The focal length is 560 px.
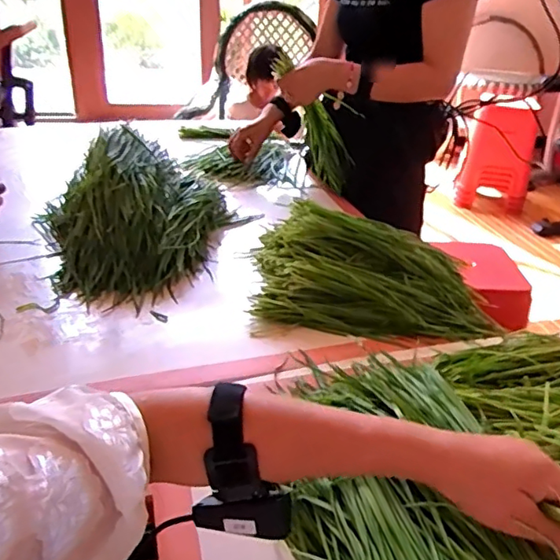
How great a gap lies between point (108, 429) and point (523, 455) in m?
0.267

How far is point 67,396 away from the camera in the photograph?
14.20 inches

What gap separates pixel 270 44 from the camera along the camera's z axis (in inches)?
85.60

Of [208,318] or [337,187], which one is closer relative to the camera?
[208,318]

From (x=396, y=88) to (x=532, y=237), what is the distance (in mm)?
1864

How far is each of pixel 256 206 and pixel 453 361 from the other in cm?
63.4

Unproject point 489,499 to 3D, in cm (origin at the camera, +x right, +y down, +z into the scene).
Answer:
(13.6, 14.2, 36.2)

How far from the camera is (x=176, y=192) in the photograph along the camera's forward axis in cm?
95.7

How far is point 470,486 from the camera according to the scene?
36.3 cm

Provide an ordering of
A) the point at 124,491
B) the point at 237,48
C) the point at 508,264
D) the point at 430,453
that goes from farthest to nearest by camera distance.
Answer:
the point at 237,48, the point at 508,264, the point at 430,453, the point at 124,491

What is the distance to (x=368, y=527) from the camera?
0.437 m

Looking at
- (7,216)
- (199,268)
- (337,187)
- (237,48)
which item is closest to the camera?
(199,268)

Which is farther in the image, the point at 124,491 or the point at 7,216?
the point at 7,216

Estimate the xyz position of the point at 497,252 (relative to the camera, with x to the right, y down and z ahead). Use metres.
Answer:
(0.582, -0.075, 1.494)

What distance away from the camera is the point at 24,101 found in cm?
260.5

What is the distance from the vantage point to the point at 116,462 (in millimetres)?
329

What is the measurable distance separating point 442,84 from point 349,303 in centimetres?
57.0

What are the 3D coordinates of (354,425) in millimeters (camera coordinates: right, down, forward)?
(51, 99, 381)

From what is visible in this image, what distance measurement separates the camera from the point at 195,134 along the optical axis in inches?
57.75

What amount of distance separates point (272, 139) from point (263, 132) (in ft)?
0.361

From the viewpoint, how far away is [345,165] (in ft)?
3.770

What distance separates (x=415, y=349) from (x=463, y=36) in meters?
0.640
